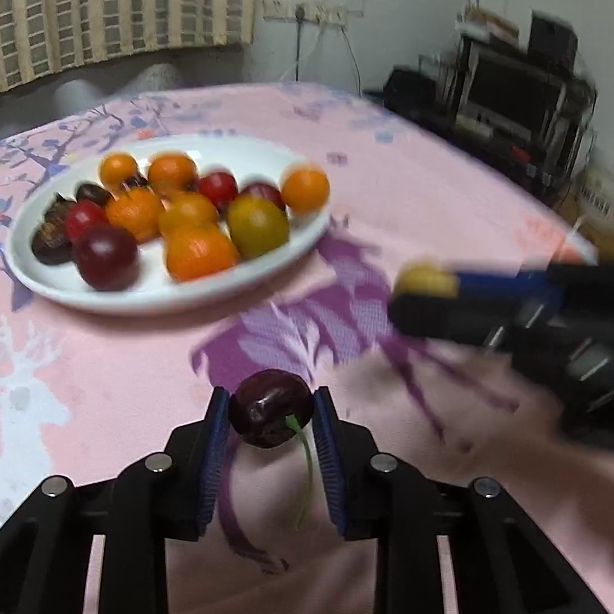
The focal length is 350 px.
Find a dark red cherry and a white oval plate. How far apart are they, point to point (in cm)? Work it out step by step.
Dark red cherry: pixel (269, 407), depth ~ 11.5 cm
White oval plate: pixel (61, 280), depth ~ 20.5 cm
Difference across the image ~ 15.2 cm
Depth difference = 20.5 - 11.5 = 9.0 cm
Total distance = sqrt(difference across the image**2 + depth difference**2) = sqrt(15.2**2 + 9.0**2) = 17.7 cm
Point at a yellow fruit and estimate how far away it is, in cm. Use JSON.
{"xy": [424, 280], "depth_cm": 11.3}
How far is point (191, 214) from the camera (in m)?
0.21
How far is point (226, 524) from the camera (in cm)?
12.5
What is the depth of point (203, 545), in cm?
11.7
